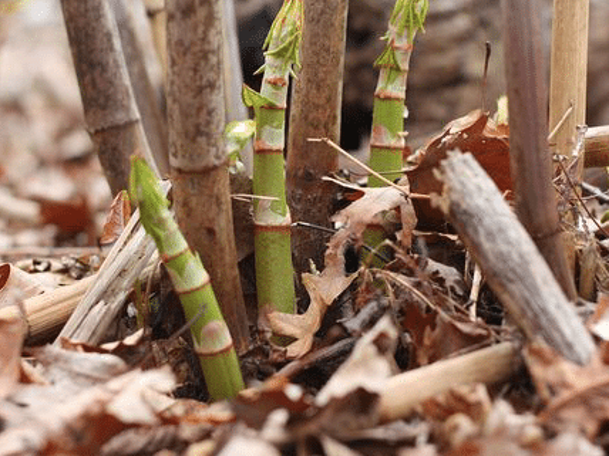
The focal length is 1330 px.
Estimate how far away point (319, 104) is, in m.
0.747
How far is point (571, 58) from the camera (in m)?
0.720
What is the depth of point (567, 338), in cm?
59.8
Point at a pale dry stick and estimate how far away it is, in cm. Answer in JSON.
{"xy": [510, 259], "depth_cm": 61.1}
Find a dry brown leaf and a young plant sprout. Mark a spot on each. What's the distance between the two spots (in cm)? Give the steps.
Dry brown leaf: pixel (337, 263), depth ≈ 72.6 cm
Young plant sprout: pixel (273, 161), depth ≈ 69.9 cm
Offset across the image ≈ 6.6 cm
Depth offset = 72.6 − 69.9 = 2.7 cm
Total distance = √(offset across the image² + depth offset²) = √(6.6² + 2.7²) = 7.1 cm
